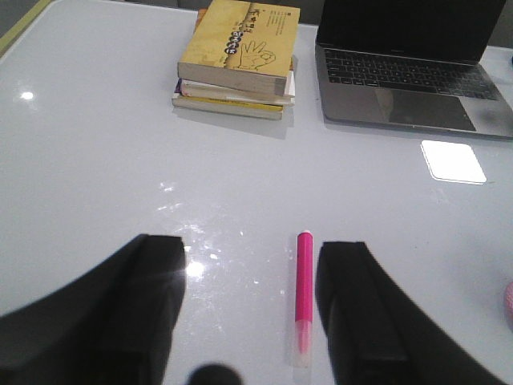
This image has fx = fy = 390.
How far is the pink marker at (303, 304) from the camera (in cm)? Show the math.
Physical size ≈ 12.7 cm
Edge pixels: (301, 367), (306, 231)
Size in pixels = √((306 − 301)² + (367 − 231)²) = 136 px
Depth = focal length × physical size ÷ size in pixels = 390 × 12.7 ÷ 136 = 36.4 cm
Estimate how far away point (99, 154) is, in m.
0.474
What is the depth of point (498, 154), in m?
0.556
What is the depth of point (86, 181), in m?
0.443
